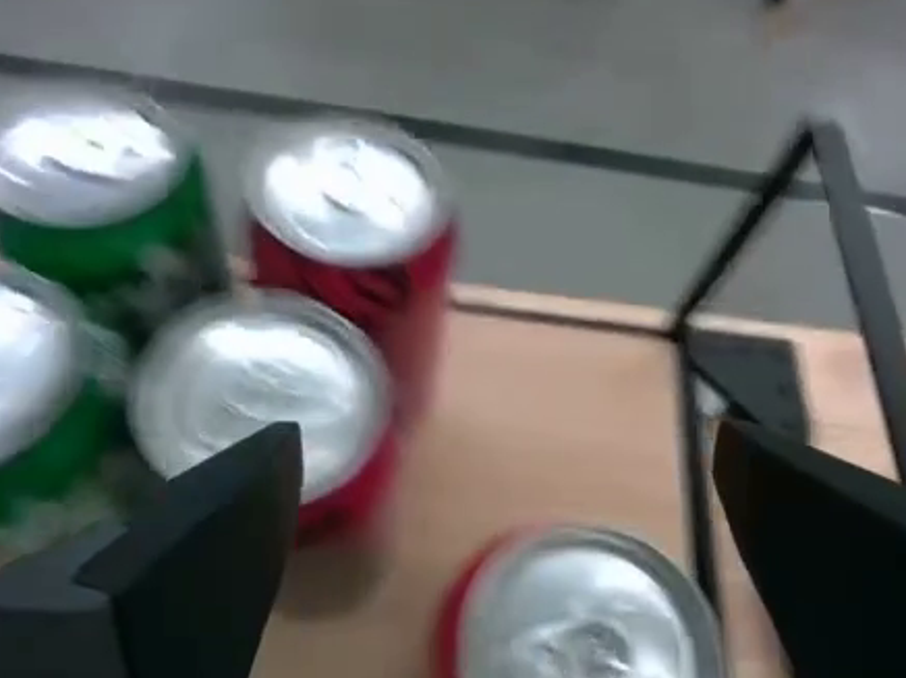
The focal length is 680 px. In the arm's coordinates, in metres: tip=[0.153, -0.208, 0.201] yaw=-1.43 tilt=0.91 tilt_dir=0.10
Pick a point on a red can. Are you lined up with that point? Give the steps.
Red can: at (589, 627)
Going straight down, the gripper lands at: (496, 541)
Gap right in the image ~ 0.019 m
Gap up in the image ~ -0.018 m
Image right, in the arm's axes = (cos(yaw), sin(yaw)) = (cos(-1.43), sin(-1.43)) = (0.140, -0.990)
Image up, in the arm's axes = (-sin(yaw), cos(yaw)) = (0.990, 0.140)
Move = gap right * image right + gap up * image up = 0.019 * (0.140, -0.990) + (-0.018) * (0.990, 0.140) = (-0.015, -0.021) m
New position = tip + move = (0.153, -0.208) + (-0.015, -0.021) = (0.138, -0.229) m
Distance to move = sqrt((-0.015)**2 + (-0.021)**2) = 0.026 m
Lined up (within 0.02 m)? 0.026 >= 0.02, so no
